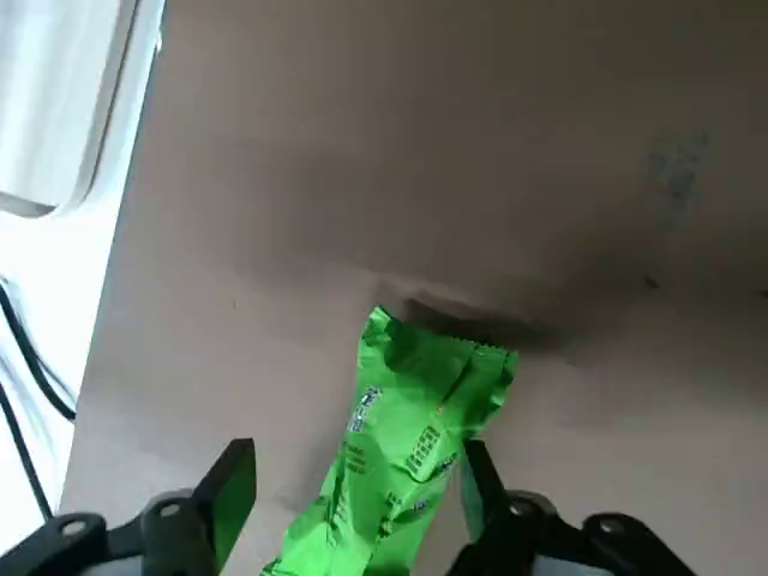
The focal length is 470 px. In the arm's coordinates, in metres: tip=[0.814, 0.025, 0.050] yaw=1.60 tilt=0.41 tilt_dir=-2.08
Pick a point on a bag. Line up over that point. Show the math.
Bag: at (414, 442)
Where the gripper would land: (362, 451)
Offset right in the image ≈ 0.017 m
Offset up in the image ≈ 0.003 m
Image right, in the arm's axes = (cos(yaw), sin(yaw)) = (cos(1.60), sin(1.60)) = (-0.029, 1.000)
Image up, in the arm's axes = (-sin(yaw), cos(yaw)) = (-1.000, -0.029)
Move = offset right × image right + offset up × image up = 0.017 × (-0.029, 1.000) + 0.003 × (-1.000, -0.029) = (-0.003, 0.017) m
New position = tip + move = (0.814, 0.025) + (-0.003, 0.017) = (0.811, 0.042) m
Length of the move = √((-0.003)² + 0.017²) = 0.017 m
Already lined up (within 0.02 m)? 0.017 < 0.02, so yes
